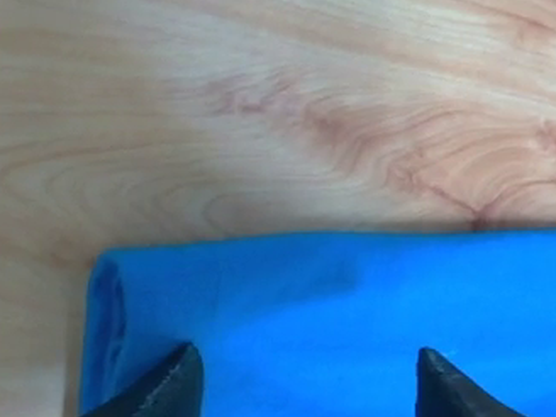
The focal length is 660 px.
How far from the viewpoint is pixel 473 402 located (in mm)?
106

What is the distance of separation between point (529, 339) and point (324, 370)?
78mm

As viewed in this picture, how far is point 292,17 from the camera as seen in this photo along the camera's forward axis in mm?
138

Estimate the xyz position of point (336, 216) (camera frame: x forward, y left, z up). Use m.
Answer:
(0.161, -0.014, -0.002)

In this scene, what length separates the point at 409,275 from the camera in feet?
0.571

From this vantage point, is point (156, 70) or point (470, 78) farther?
point (470, 78)

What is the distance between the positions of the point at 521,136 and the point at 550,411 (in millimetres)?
107

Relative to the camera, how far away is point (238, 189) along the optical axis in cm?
14.6

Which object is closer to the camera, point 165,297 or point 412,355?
point 165,297

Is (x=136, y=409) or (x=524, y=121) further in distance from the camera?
(x=524, y=121)

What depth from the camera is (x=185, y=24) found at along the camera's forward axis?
12.9 cm

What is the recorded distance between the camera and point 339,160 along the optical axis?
0.155 m

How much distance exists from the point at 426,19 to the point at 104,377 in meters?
0.107

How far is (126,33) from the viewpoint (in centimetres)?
12.4

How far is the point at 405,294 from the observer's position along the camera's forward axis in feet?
0.576

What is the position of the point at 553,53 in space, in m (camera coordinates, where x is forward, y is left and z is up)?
(0.173, -0.072, 0.040)

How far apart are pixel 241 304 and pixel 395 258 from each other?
43mm

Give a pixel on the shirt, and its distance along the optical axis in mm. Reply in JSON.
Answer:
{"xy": [487, 338], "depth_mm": 197}
